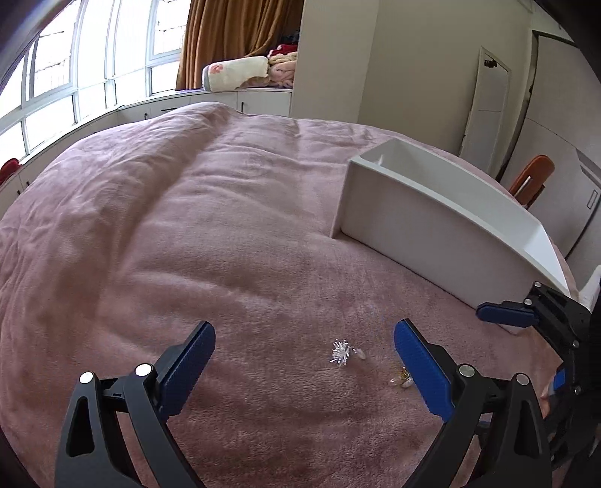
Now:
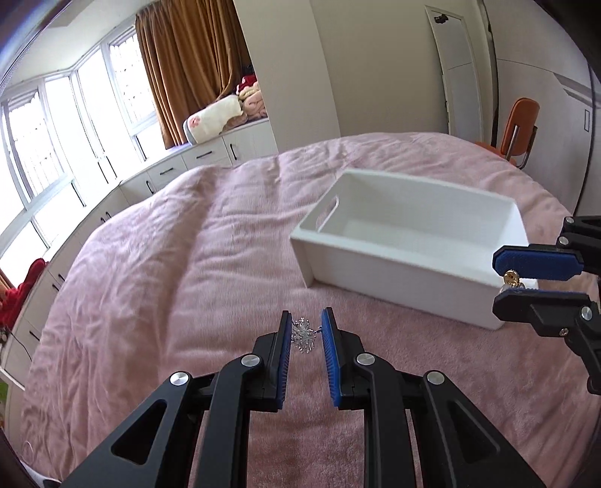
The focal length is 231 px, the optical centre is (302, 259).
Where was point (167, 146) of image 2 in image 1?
[177, 88]
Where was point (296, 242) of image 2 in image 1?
[353, 167]
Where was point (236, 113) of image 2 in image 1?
[261, 74]
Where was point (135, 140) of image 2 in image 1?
[149, 72]
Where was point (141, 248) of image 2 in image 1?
[128, 149]
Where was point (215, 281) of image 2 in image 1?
[216, 197]
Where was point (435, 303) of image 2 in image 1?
[476, 288]
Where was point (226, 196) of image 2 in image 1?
[240, 131]
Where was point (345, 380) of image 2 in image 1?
on the gripper
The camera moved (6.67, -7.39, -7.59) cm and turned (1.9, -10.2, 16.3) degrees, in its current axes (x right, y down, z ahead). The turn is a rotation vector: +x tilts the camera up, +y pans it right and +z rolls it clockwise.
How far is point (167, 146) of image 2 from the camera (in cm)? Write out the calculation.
Same point in image 1: (177, 88)
Lens distortion: too large to triangulate
Estimated depth ≈ 176.0 cm
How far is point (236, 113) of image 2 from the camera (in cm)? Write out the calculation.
Same point in image 1: (261, 74)
Lens distortion: too large to triangulate
Estimated depth ≈ 129.8 cm
